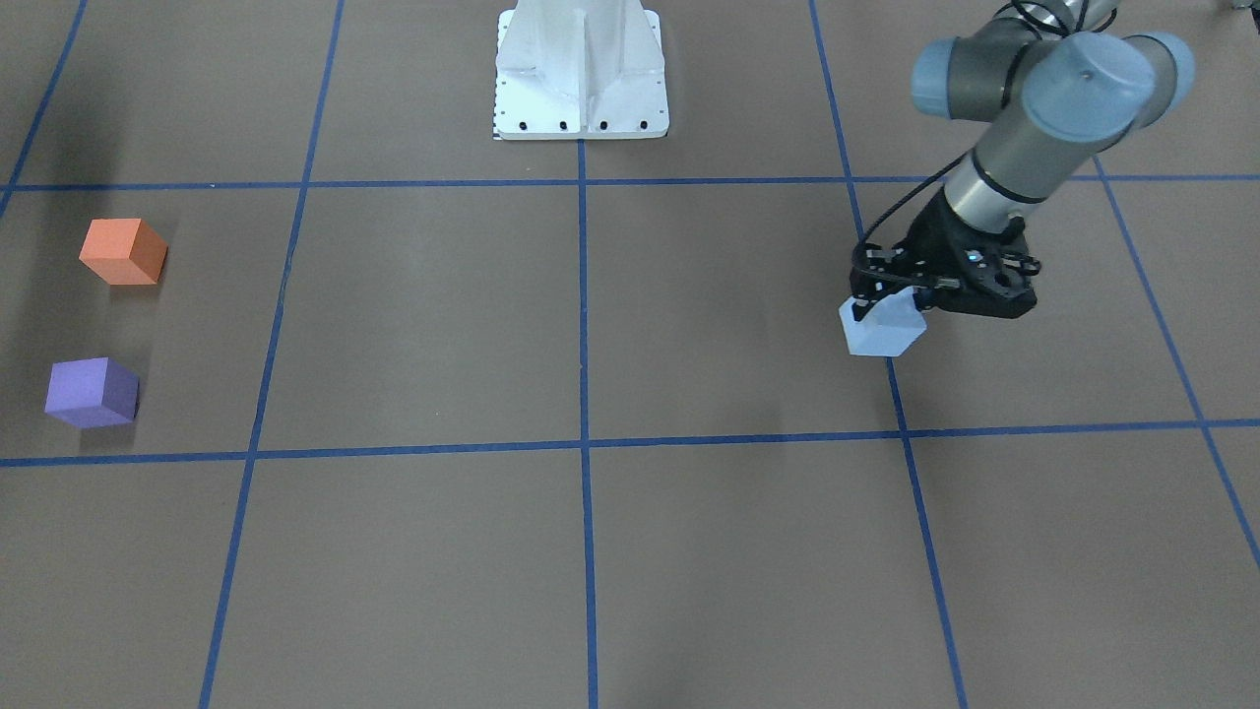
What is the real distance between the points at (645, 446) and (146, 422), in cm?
60.0
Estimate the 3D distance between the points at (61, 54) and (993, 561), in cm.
149.4
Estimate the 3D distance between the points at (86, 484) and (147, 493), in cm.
7.0
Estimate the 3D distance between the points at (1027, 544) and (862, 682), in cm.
26.5
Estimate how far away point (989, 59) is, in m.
0.619
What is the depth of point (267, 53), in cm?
107.1
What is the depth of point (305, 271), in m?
0.916
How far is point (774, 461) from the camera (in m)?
0.839
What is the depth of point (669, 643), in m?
0.748
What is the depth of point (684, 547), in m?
0.789
